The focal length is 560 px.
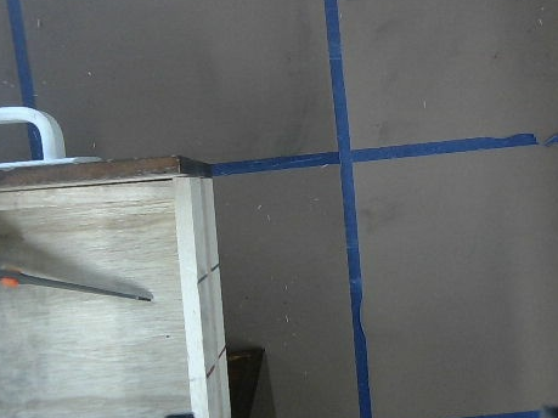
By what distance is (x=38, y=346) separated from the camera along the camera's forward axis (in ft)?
1.169

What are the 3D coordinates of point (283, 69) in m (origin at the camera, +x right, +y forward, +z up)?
(0.004, 0.441, 0.108)

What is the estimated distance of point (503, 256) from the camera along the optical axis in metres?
0.451

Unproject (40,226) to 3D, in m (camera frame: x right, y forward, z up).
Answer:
(-0.144, 0.353, -0.011)

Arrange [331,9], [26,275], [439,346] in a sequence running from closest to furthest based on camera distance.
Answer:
[26,275] < [331,9] < [439,346]

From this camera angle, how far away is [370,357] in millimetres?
471

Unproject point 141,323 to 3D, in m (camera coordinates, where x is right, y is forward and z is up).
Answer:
(-0.084, 0.352, -0.070)

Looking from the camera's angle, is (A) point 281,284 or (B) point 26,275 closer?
(B) point 26,275

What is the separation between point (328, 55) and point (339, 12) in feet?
0.107

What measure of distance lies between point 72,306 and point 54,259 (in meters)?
0.031

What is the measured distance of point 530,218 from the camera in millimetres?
445

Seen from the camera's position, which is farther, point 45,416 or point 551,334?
point 551,334

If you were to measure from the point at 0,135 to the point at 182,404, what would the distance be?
0.264 meters

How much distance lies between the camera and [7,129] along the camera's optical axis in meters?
0.462

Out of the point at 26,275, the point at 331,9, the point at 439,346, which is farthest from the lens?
the point at 439,346

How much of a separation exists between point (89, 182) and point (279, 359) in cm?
25.0

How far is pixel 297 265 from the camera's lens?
0.463m

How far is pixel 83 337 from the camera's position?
35.4 centimetres

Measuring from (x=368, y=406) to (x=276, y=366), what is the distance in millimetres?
87

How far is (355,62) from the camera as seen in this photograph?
0.437 metres

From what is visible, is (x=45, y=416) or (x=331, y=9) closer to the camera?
(x=45, y=416)

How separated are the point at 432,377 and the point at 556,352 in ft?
0.351

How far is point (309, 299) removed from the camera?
467 millimetres
